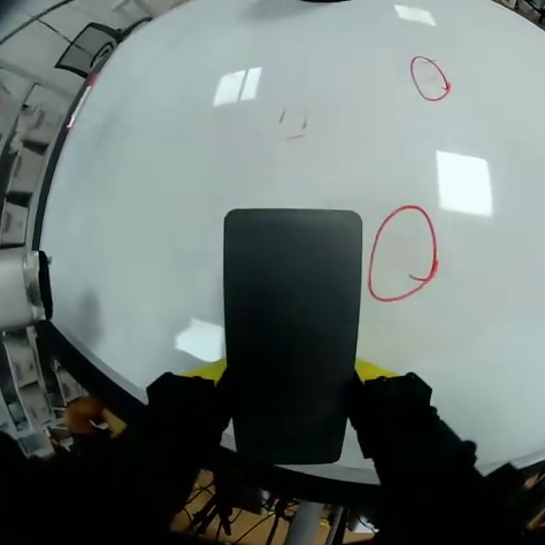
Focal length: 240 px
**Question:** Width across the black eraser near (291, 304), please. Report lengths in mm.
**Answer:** About 48 millimetres

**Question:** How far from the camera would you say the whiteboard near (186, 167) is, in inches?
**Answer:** About 6.2 inches

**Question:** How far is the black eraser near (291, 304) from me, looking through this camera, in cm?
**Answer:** About 8.2 centimetres

